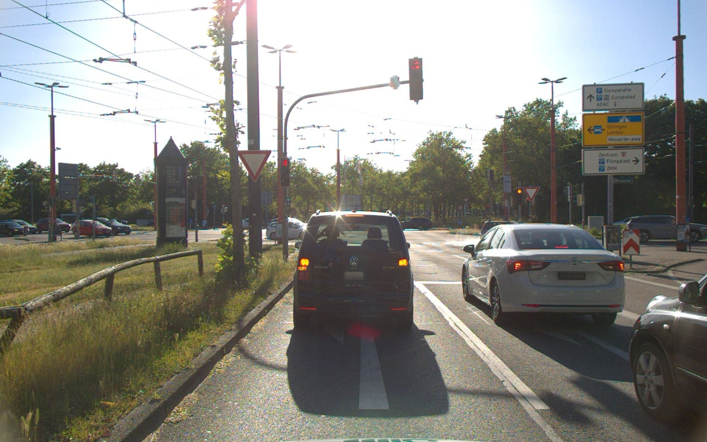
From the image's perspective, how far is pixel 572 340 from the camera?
760cm

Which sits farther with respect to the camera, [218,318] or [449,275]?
[449,275]

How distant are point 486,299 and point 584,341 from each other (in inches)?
95.9

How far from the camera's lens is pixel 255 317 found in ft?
28.2

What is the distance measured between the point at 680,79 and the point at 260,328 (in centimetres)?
2847

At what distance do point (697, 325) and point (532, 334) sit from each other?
3.99m

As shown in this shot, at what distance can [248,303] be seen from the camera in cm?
967

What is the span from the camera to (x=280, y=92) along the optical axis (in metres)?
40.0

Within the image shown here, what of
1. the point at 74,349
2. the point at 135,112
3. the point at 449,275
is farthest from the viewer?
the point at 135,112

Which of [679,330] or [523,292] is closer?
[679,330]

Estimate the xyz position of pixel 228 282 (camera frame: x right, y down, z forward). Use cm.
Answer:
(-234, 110, 1116)

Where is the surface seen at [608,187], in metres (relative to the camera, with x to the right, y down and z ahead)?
(30.71, -3.77, 71.38)

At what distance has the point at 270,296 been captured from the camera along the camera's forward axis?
10933 millimetres

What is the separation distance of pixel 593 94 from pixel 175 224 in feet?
65.8

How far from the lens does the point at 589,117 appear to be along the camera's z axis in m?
22.3

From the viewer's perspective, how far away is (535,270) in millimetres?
8216

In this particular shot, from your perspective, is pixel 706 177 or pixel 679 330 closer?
pixel 679 330

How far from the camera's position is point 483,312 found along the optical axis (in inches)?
397

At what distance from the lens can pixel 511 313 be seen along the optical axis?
28.7 ft

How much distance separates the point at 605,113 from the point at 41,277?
19370 millimetres

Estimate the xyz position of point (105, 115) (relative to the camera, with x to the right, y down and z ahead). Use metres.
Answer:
(-9.16, -3.72, 22.06)

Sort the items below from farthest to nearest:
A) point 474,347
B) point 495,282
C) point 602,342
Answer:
point 495,282
point 602,342
point 474,347

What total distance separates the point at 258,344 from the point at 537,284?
3819mm
